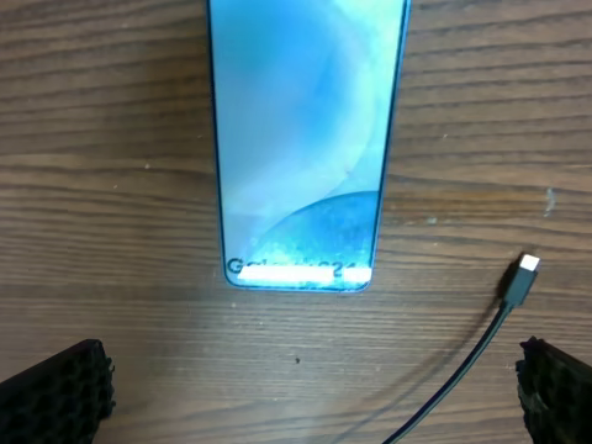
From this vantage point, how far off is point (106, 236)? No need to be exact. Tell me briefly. Point (106, 236) sits about 8 inches away.
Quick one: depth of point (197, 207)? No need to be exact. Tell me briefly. Maybe 8 inches.
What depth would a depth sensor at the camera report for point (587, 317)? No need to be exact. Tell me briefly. Looks like 9 inches.
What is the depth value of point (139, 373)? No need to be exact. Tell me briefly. Its depth is about 10 inches.
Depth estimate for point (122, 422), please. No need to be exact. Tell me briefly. It's 11 inches away.
